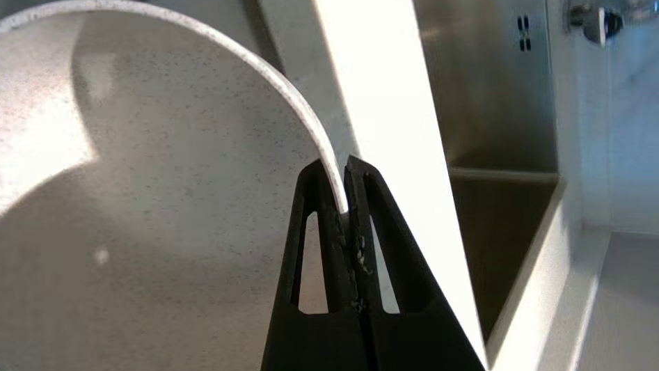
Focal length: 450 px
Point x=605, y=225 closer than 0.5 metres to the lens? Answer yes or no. no
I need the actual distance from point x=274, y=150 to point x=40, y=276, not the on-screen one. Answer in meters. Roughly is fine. about 0.10 metres
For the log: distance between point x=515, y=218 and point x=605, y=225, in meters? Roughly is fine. about 0.27 metres
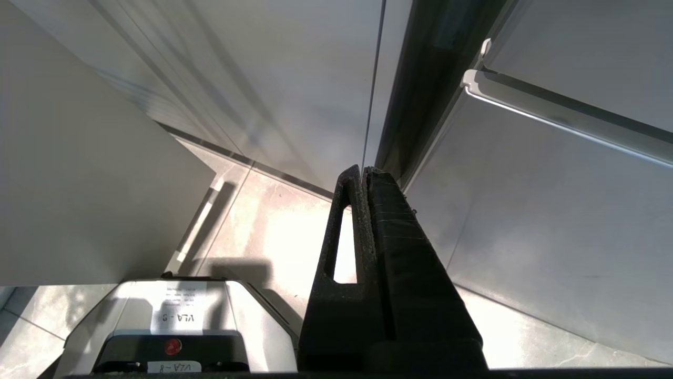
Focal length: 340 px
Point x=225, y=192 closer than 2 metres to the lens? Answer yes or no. yes
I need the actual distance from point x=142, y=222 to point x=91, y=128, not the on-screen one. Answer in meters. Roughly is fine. about 0.24 metres
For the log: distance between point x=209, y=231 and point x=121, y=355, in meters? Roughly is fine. about 0.35 metres
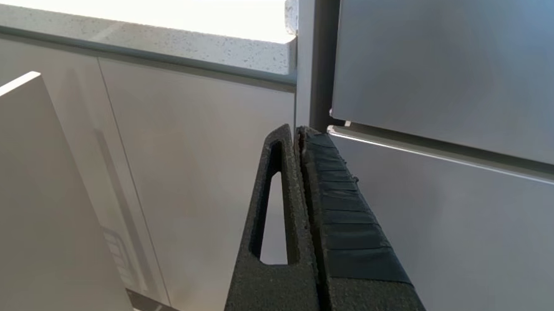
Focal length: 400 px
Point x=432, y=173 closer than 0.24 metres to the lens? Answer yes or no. no
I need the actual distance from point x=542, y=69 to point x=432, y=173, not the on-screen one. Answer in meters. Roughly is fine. about 0.13 metres
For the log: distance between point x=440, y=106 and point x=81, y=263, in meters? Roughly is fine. about 0.66 metres
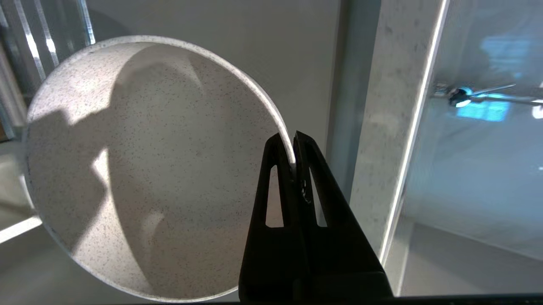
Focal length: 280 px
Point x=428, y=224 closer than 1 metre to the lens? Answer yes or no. yes
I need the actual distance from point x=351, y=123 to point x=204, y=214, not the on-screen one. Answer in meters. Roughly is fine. about 0.15 metres
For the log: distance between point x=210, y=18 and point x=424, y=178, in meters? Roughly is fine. about 0.75 metres
